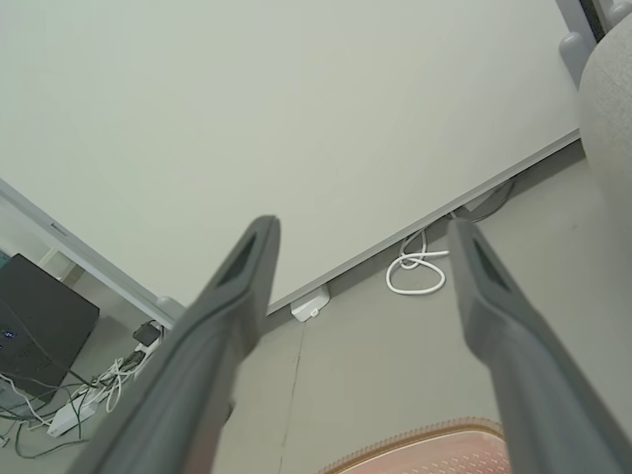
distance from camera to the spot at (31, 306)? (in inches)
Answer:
I'd say 77.9 in.
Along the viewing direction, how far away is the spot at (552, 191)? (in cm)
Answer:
Somewhere near 74.2 cm.
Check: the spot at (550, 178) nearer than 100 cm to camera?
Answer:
yes
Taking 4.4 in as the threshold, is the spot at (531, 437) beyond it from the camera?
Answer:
no
